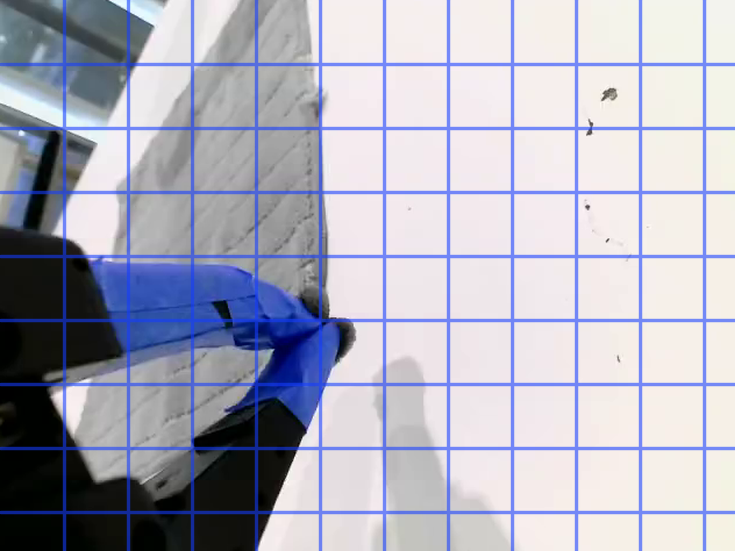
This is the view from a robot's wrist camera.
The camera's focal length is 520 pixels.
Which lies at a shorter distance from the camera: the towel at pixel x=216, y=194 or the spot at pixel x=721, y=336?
the spot at pixel x=721, y=336

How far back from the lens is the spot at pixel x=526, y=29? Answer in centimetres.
15.8 cm

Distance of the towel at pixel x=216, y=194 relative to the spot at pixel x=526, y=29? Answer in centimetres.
21.3 cm

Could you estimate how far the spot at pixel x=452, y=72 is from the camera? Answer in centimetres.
17.9 cm

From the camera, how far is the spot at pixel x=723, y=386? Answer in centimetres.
9.7 cm

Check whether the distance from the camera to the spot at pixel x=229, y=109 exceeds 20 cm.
yes

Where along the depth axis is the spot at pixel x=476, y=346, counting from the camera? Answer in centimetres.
14.1 cm

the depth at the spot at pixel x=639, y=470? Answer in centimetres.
10.4 cm

